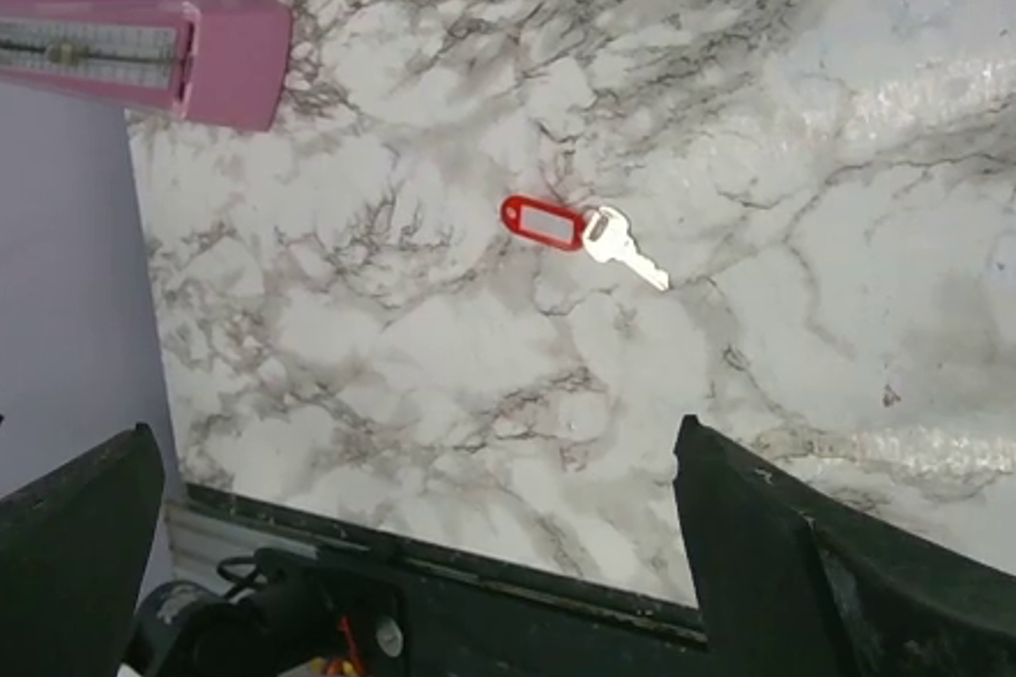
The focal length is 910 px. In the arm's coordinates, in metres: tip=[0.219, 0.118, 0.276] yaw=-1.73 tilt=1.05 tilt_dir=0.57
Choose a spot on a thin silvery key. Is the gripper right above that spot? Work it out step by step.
Thin silvery key: pixel (609, 231)
Where the gripper would land: (1000, 290)
Error right in the image ≈ -0.176 m
Error up in the image ≈ 0.012 m
Image right, in the arm's axes = (cos(yaw), sin(yaw)) = (cos(-1.73), sin(-1.73)) = (-0.159, -0.987)
Image up, in the arm's axes = (-sin(yaw), cos(yaw)) = (0.987, -0.159)
Move = error right * image right + error up * image up = -0.176 * (-0.159, -0.987) + 0.012 * (0.987, -0.159) = (0.040, 0.172) m
Goal = tip + move = (0.219, 0.118) + (0.040, 0.172) = (0.259, 0.290) m
Distance to move = sqrt(0.040^2 + 0.172^2) = 0.177 m
Lined up (within 0.02 m)? 0.177 >= 0.02, so no
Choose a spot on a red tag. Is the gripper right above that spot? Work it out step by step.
Red tag: pixel (547, 224)
Where the gripper would land: (1000, 290)
Error right in the image ≈ -0.214 m
Error up in the image ≈ 0.014 m
Image right, in the arm's axes = (cos(yaw), sin(yaw)) = (cos(-1.73), sin(-1.73)) = (-0.159, -0.987)
Image up, in the arm's axes = (-sin(yaw), cos(yaw)) = (0.987, -0.159)
Move = error right * image right + error up * image up = -0.214 * (-0.159, -0.987) + 0.014 * (0.987, -0.159) = (0.048, 0.209) m
Goal = tip + move = (0.219, 0.118) + (0.048, 0.209) = (0.267, 0.327) m
Distance to move = sqrt(0.048^2 + 0.209^2) = 0.214 m
Lined up (within 0.02 m)? 0.214 >= 0.02, so no
